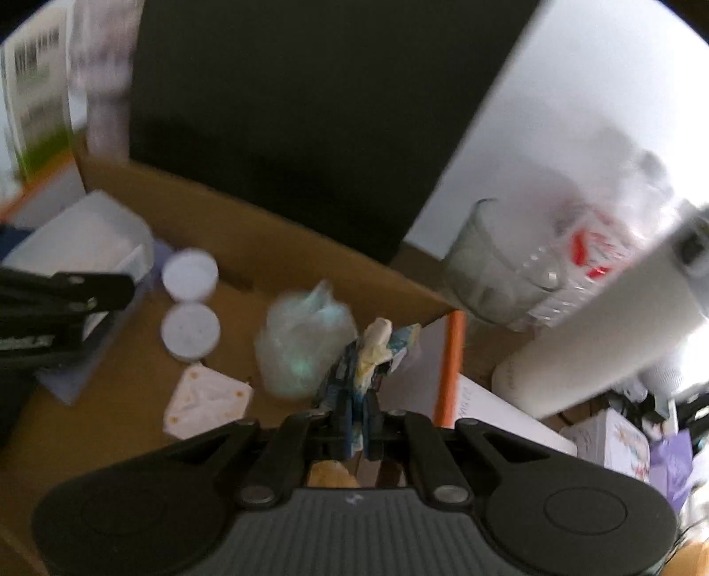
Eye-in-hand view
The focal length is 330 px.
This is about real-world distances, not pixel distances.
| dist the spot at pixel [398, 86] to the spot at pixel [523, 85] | 135 millimeters |
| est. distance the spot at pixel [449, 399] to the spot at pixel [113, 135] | 378 millimeters |
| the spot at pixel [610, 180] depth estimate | 201 millimeters |
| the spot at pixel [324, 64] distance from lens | 138 millimeters |
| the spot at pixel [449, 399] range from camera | 162 millimeters |
